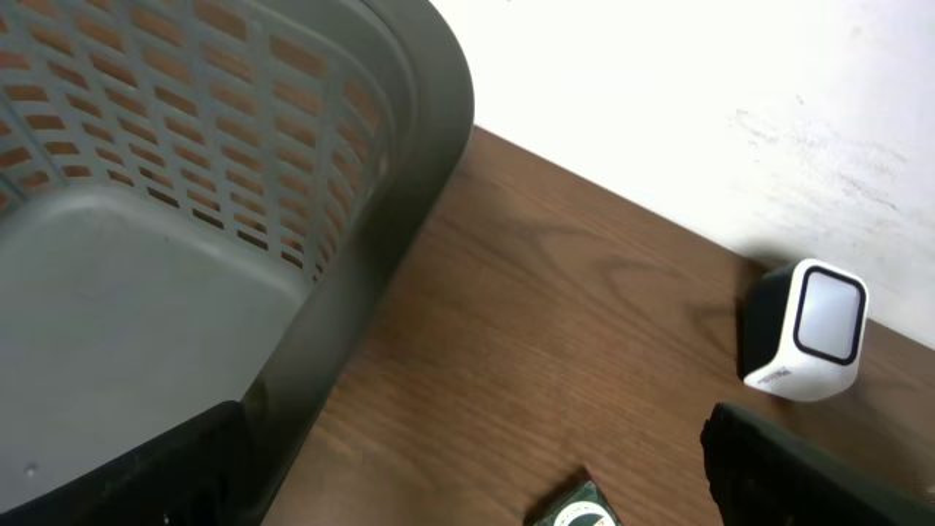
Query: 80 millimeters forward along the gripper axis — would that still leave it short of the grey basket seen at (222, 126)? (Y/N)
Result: Y
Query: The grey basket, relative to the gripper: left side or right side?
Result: left
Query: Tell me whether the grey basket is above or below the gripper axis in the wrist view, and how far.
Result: 26 millimeters up
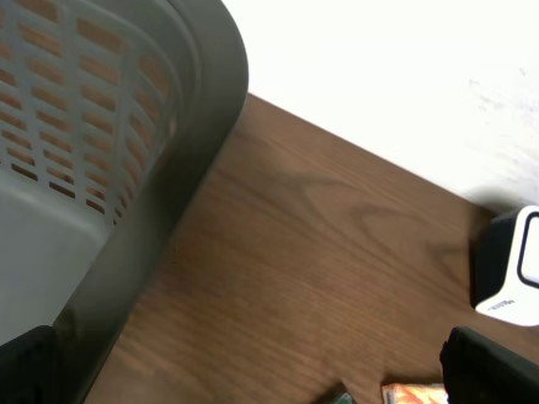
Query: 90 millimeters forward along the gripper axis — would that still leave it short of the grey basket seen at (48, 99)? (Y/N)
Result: Y
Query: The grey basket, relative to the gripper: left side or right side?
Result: left
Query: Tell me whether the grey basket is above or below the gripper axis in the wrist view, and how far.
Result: 23 millimeters up
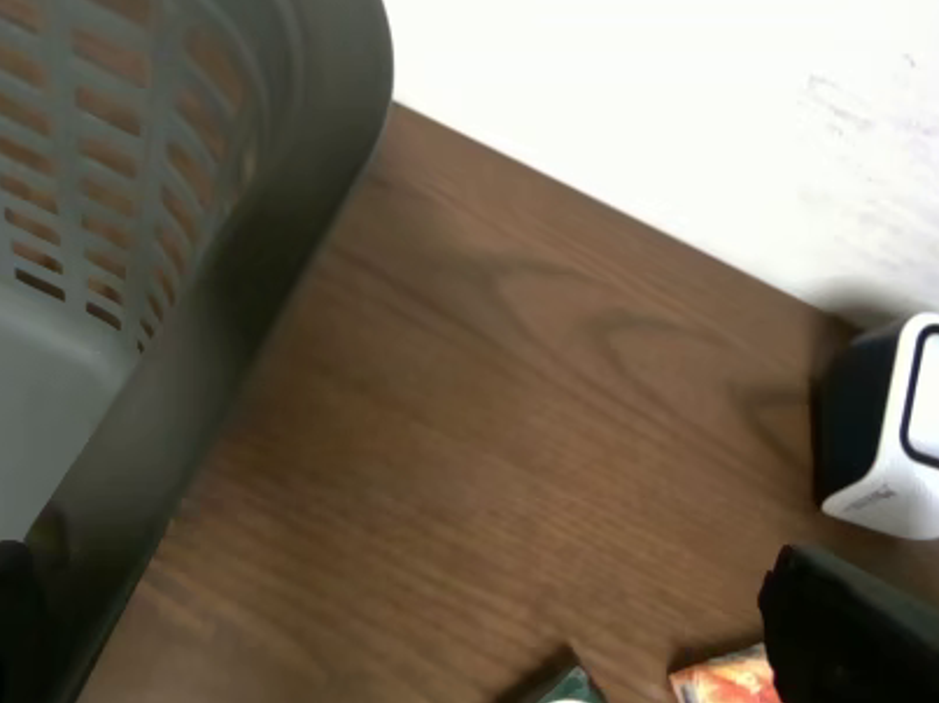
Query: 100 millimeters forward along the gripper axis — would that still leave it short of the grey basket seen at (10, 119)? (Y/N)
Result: Y
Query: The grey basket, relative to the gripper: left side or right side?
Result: left
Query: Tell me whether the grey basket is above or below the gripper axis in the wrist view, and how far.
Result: 21 millimeters up
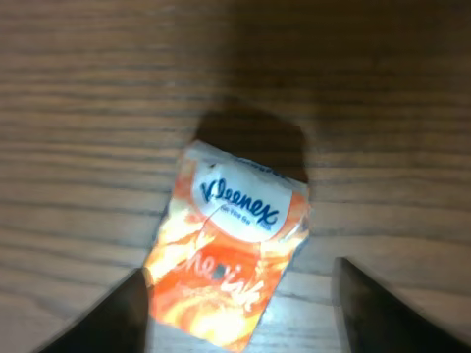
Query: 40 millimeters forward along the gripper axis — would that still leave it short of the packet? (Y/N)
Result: N
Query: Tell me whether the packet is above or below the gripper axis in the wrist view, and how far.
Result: 8 millimeters up
